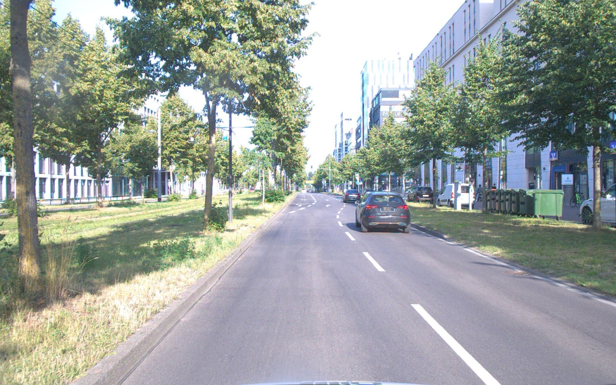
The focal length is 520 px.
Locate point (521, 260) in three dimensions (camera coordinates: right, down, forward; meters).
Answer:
(4.52, 1.48, 11.24)

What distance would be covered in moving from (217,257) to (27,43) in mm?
5239

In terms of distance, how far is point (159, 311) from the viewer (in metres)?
5.74

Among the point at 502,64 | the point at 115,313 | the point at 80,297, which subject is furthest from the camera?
the point at 502,64

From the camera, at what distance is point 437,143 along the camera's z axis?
3340 centimetres

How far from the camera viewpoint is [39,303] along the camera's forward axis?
543 centimetres

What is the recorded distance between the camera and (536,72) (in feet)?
53.2

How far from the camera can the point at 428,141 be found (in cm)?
3464

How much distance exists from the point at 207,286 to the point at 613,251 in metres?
9.47

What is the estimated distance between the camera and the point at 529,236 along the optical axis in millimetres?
15175

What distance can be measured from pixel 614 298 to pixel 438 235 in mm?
10056

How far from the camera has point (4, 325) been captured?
4866 mm

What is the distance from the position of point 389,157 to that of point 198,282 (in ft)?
124

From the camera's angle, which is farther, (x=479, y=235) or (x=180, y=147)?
(x=180, y=147)

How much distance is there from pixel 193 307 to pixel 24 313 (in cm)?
200

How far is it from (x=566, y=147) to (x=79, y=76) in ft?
75.7

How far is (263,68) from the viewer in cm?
1428

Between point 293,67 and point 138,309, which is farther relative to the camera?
point 293,67

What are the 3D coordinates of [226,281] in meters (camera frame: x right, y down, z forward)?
(-1.45, 1.46, 8.66)

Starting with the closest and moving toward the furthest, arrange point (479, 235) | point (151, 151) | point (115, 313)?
point (115, 313), point (479, 235), point (151, 151)

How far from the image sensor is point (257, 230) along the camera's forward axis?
17.1 meters

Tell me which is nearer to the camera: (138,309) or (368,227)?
(138,309)

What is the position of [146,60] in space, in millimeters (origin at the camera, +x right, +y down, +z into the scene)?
(-4443, -3286, 13844)
